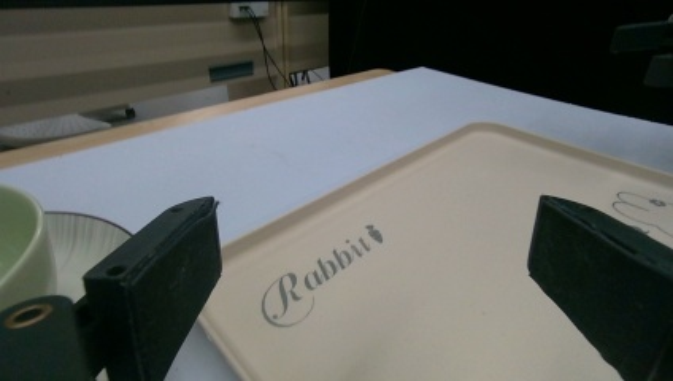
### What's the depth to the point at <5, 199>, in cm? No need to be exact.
15 centimetres

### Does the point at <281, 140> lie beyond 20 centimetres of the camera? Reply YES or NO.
YES

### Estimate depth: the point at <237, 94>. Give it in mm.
1705 millimetres

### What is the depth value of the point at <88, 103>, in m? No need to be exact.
1.14 metres

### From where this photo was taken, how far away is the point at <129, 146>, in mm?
343 millimetres

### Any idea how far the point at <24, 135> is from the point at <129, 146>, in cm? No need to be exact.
139 centimetres

